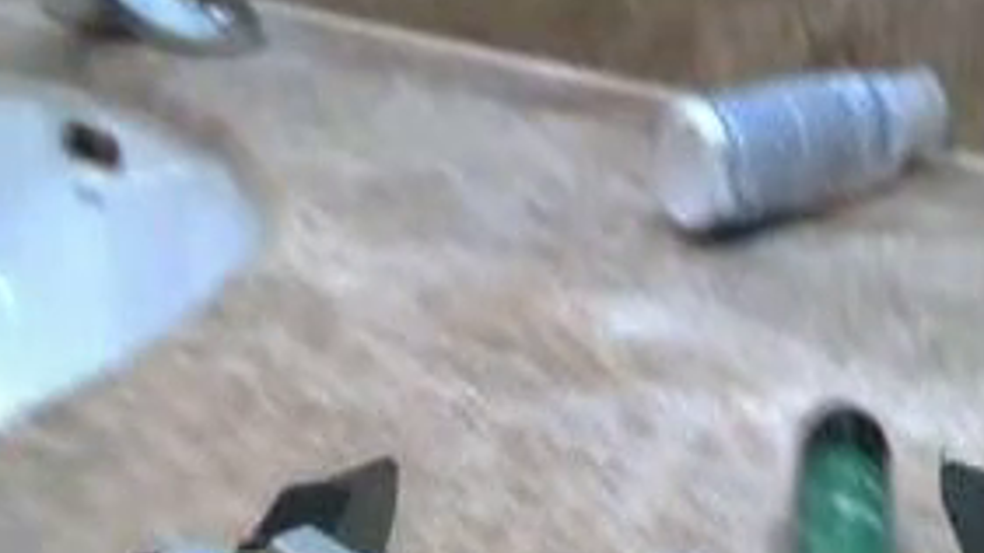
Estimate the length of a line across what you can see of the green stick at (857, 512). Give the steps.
Actual size: about 2.4 cm
Opposite edges: (793, 512), (894, 512)
Size in the image = 894 - 793 = 101 px
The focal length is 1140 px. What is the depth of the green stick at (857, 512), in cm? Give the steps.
Depth = focal length * actual size / size in the image = 1140 * 2.4 / 101 = 27.1 cm
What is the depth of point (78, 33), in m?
0.63
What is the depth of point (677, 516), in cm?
29.1
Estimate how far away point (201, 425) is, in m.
0.32
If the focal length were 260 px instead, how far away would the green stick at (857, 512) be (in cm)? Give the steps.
Depth = focal length * actual size / size in the image = 260 * 2.4 / 101 = 6.2 cm
